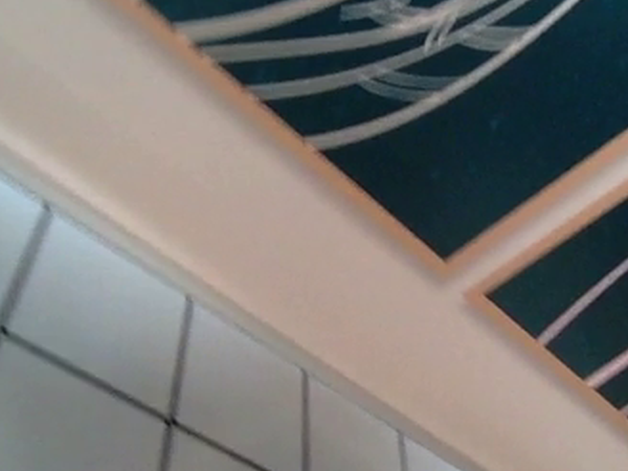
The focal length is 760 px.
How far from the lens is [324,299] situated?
0.536 metres

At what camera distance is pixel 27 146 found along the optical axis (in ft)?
1.486

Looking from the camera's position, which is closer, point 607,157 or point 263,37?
point 263,37

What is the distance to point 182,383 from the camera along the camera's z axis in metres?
0.426

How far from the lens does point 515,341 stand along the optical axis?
1.859 ft

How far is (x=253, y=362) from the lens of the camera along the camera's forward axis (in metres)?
0.484

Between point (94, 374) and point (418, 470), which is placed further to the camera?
point (418, 470)

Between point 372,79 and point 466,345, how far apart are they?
23.0cm

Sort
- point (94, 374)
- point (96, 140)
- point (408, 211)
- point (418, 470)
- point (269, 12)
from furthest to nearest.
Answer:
point (418, 470) > point (408, 211) > point (96, 140) > point (269, 12) > point (94, 374)

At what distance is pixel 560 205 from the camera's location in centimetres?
49.3

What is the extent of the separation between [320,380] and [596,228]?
216 mm

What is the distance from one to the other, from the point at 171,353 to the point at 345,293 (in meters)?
0.146

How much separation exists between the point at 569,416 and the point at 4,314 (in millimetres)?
460

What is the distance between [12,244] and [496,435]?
42.3 centimetres

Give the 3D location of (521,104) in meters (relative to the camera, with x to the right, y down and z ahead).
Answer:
(0.123, -0.077, 0.449)

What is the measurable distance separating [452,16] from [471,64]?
31 millimetres

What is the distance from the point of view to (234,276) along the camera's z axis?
1.696ft

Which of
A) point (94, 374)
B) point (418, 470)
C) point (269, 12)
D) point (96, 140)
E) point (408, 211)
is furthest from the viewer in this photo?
point (418, 470)

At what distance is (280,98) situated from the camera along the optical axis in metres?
0.446

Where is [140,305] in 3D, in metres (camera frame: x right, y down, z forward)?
(-0.099, 0.041, 0.440)

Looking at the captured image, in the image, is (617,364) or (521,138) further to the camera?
(617,364)

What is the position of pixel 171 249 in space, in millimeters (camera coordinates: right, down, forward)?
(-91, 10, 495)

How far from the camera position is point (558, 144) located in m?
0.466
